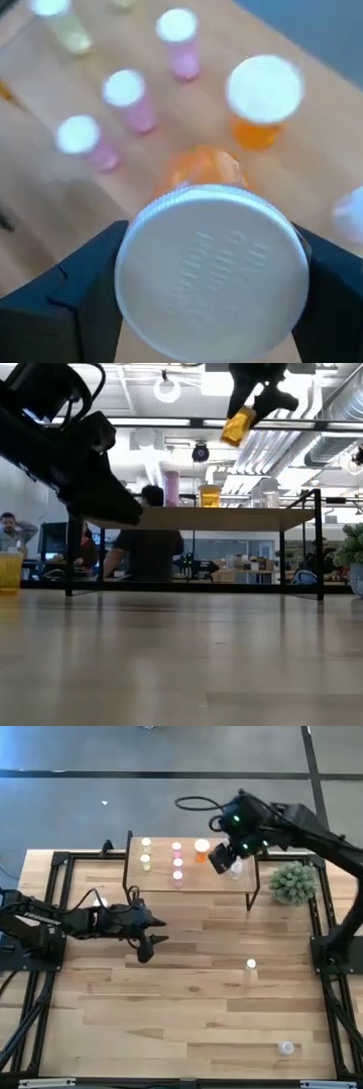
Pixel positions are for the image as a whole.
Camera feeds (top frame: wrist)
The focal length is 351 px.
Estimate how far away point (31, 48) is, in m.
0.326
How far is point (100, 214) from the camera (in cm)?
42.9
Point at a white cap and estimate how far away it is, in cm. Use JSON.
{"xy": [209, 271], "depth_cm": 7.6}
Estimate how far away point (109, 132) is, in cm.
29.5
